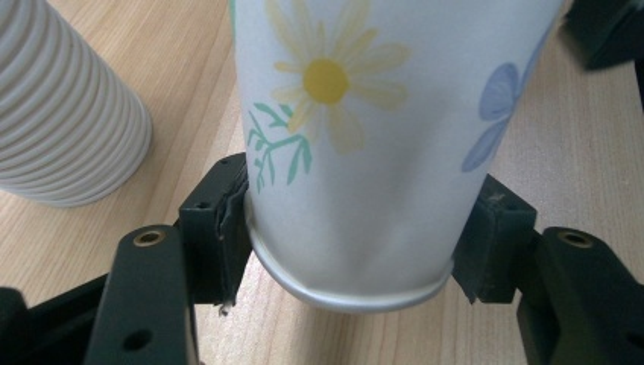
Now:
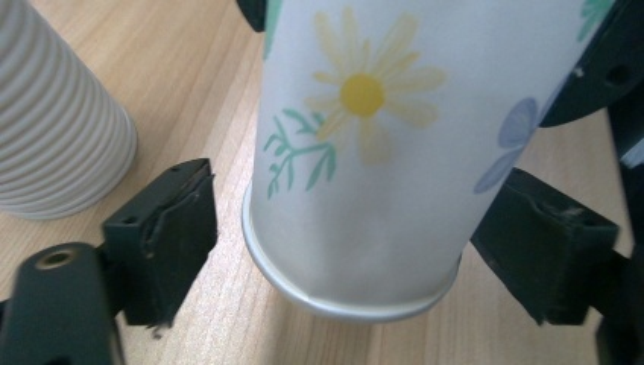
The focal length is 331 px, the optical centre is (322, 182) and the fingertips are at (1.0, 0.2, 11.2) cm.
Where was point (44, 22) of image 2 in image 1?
[54, 11]
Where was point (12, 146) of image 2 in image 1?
[36, 135]
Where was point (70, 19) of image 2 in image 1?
[80, 8]
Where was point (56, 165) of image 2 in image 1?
[78, 152]
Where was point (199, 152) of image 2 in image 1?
[213, 136]
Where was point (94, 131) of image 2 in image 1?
[111, 118]
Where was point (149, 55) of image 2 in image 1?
[159, 40]
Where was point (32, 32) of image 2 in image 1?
[44, 22]
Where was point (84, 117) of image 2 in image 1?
[99, 105]
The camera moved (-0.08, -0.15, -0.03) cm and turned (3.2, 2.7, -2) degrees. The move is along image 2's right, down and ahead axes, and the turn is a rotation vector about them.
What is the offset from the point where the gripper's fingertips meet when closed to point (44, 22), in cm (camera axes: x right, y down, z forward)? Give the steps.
Match in image 1: (54, 11)
Lens distortion: small
Corrected for the turn = (54, 11) rotated by (-3.2, -2.7, 2) degrees = (41, 18)
Parallax in y = 18 - 22 = -4 px, too small to triangulate
Depth ≈ 12.3 cm
Right of the camera = (x - centre x) × depth / focal length = (44 - 322) × 12.3 / 331 = -10.3 cm
Down from the camera = (y - centre y) × depth / focal length = (22 - 182) × 12.3 / 331 = -5.9 cm
From the fingertips = (right, down, depth) - fingertips = (-10.3, -5.9, 12.3) - (1.0, 0.2, 11.2) = (-11.3, -6.1, 1.1) cm
If I closed now, would that point be between the fingertips? no
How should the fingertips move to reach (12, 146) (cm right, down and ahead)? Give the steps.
Match in image 1: (36, 135)
Lens distortion: small
Corrected for the turn = (36, 135) rotated by (-3.2, -2.7, 2) degrees = (11, 142)
Parallax in y = 142 - 146 = -4 px, too small to triangulate
Depth ≈ 11.7 cm
Right of the camera = (x - centre x) × depth / focal length = (12 - 322) × 11.7 / 331 = -11.0 cm
Down from the camera = (y - centre y) × depth / focal length = (146 - 182) × 11.7 / 331 = -1.3 cm
From the fingertips = (right, down, depth) - fingertips = (-11.0, -1.3, 11.7) - (1.0, 0.2, 11.2) = (-12.0, -1.5, 0.5) cm
If I closed now, would that point be between the fingertips? no
